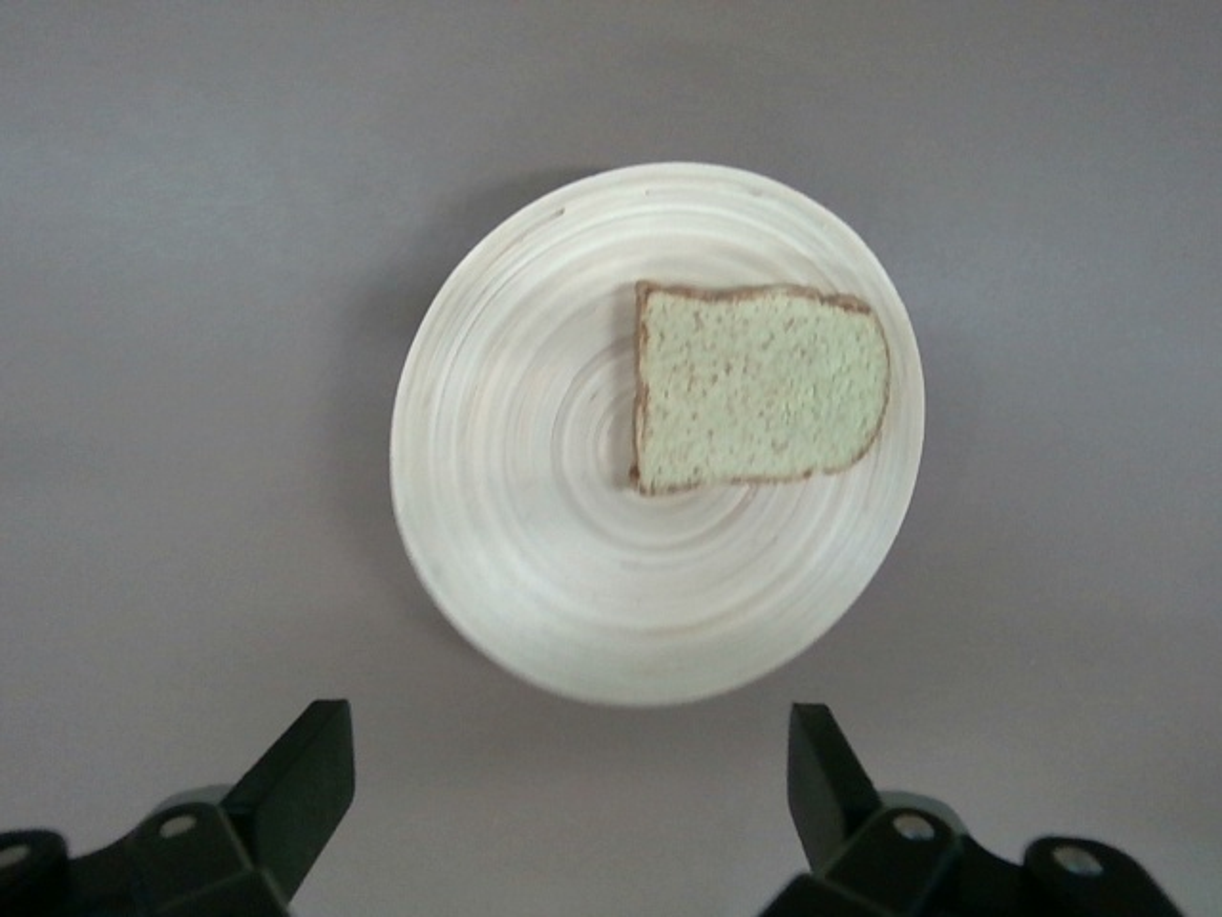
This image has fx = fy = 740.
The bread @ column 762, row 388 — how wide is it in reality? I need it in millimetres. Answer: 143 millimetres wide.
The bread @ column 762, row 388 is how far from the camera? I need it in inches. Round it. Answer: The bread @ column 762, row 388 sits about 16 inches away.
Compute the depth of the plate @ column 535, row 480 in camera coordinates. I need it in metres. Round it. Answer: Estimated at 0.41 metres.
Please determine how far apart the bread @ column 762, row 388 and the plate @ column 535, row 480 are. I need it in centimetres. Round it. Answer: Looks like 14 centimetres.
